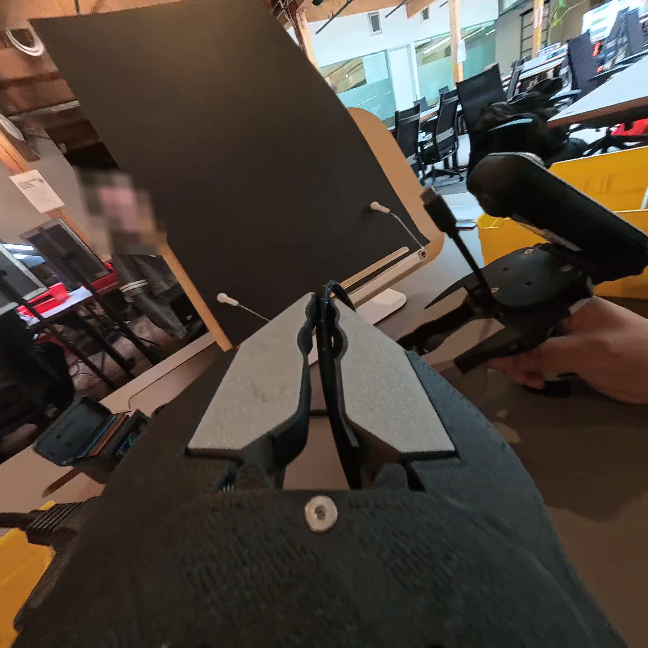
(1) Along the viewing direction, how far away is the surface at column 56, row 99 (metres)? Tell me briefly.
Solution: About 4.66 metres from the camera.
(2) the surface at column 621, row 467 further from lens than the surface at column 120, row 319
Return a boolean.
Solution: False
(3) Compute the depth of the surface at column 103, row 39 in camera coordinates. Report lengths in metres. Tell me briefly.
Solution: Close to 0.32 metres.
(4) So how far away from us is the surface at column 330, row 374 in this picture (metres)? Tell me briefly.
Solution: 0.12 metres or so.
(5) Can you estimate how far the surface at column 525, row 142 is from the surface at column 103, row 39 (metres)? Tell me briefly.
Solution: Around 2.06 metres, point to point.
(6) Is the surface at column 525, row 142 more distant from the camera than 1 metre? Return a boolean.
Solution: True
